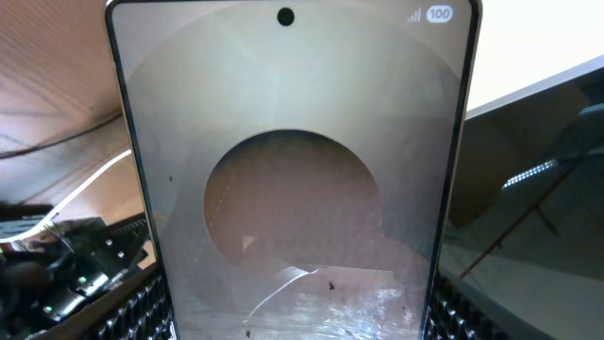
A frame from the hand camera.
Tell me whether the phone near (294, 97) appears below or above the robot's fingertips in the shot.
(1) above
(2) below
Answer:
(1) above
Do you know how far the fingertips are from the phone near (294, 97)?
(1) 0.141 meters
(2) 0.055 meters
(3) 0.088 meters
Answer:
(2) 0.055 meters
